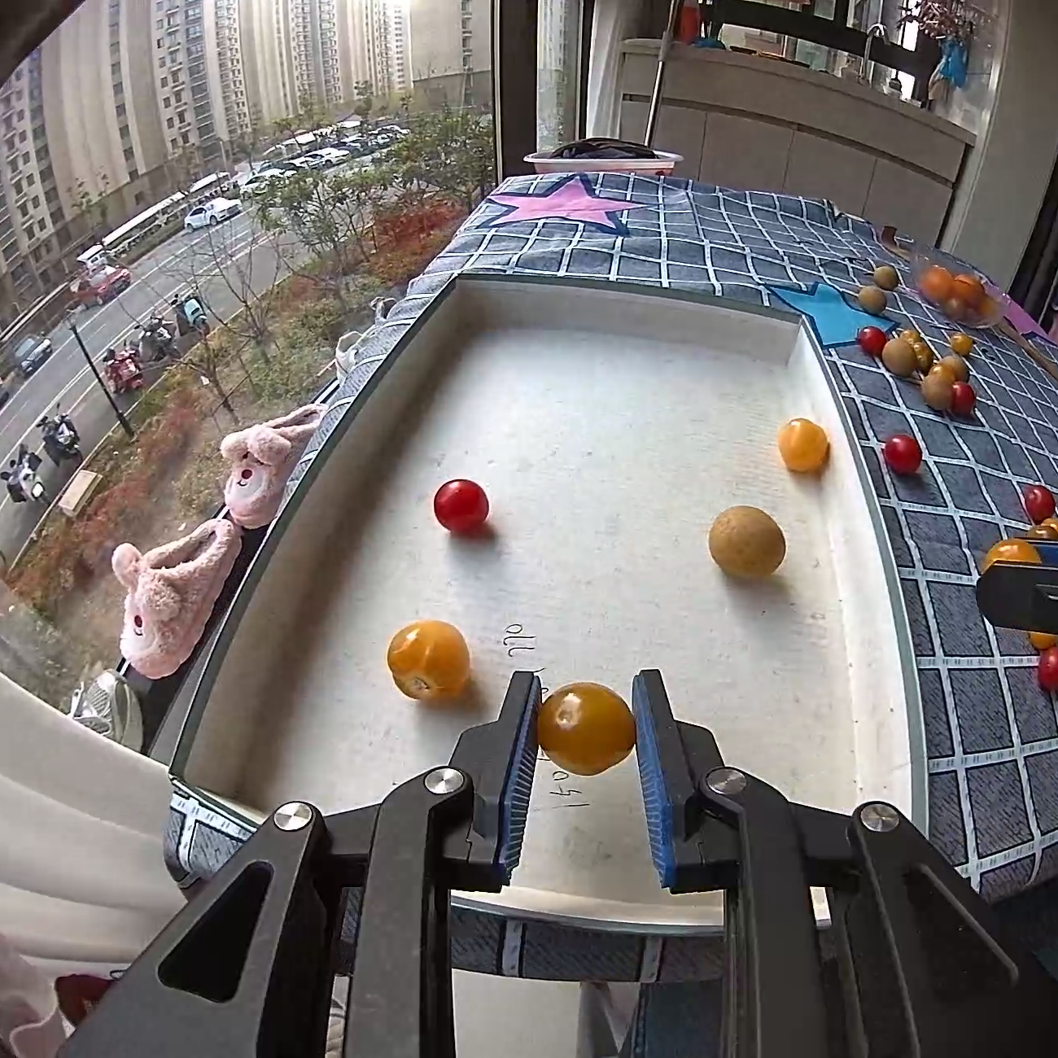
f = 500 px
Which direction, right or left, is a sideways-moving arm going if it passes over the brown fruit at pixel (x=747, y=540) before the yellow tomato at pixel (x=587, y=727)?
Left.

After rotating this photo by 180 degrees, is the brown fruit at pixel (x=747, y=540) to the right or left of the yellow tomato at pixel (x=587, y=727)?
Left.

